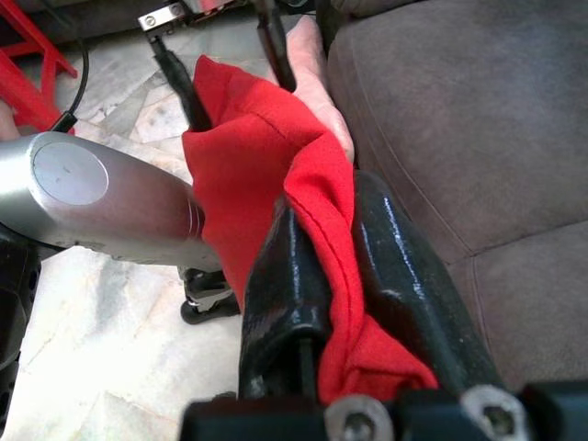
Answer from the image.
Prompt: Between the spot at pixel (392, 62) and the spot at pixel (48, 156), which is nearer the lens?
Response: The spot at pixel (48, 156) is nearer.

Prompt: Find the distance between the spot at pixel (300, 123) and the camera.
Response: Estimated at 0.100 m.

Prompt: Not the pixel distance, the real one: how far is the spot at pixel (162, 326) from the spot at pixel (365, 35)?
Response: Around 0.741 m.

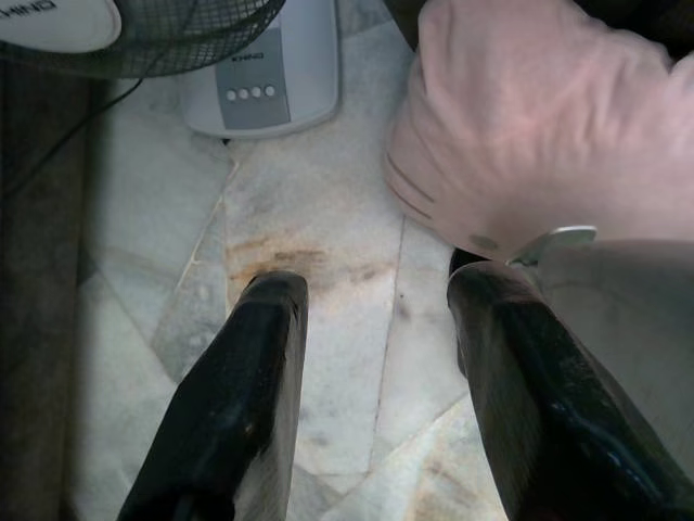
Prompt: Between the spot at pixel (348, 414) and the spot at pixel (474, 26), which is nearer the lens?
Response: The spot at pixel (474, 26) is nearer.

Prompt: Find the distance between the spot at pixel (550, 327) and the camera.
Response: Estimated at 0.066 m.

Prompt: Not the pixel distance, the real one: how far is the spot at pixel (602, 148) from the spot at pixel (550, 327)?
Response: Around 0.277 m.

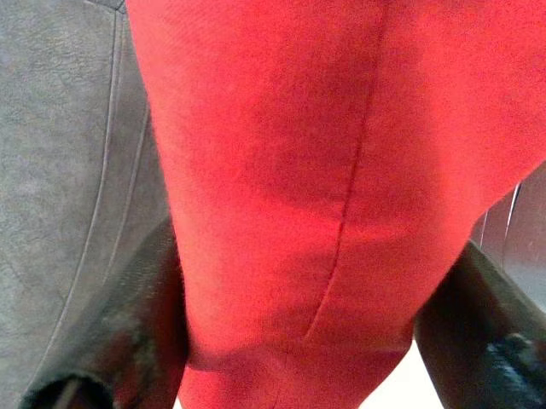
Prompt: Between the spot at pixel (241, 13) and the spot at pixel (167, 234), which is nearer the lens?
Response: The spot at pixel (241, 13) is nearer.

Prompt: Find the distance between the spot at pixel (393, 333) and the camera.
Response: Estimated at 0.068 m.

Prompt: Not the pixel distance, the real one: how far is the spot at pixel (499, 116) from the spot at pixel (241, 13)?
Response: Around 0.047 m.

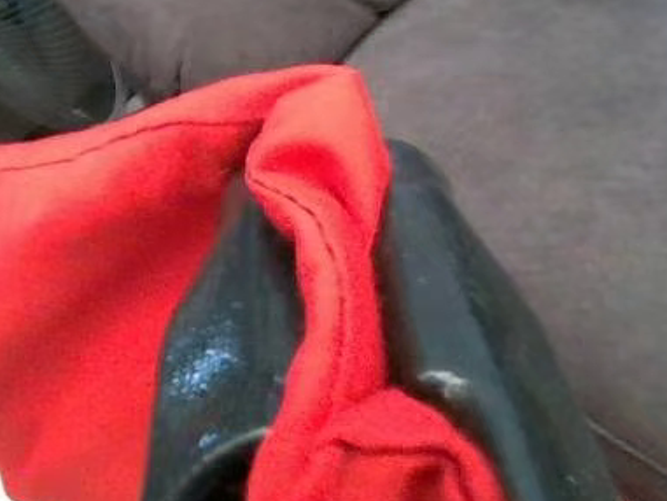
Prompt: Between the spot at pixel (557, 13) and the spot at pixel (273, 153), which is nearer the lens?
Response: The spot at pixel (273, 153) is nearer.

Prompt: Find the distance between the spot at pixel (172, 34) and the camera.
Response: Estimated at 0.451 m.

Prompt: Not the pixel distance, the real one: how far is the spot at pixel (557, 13) from the spot at pixel (203, 25)?
Response: Around 0.231 m.

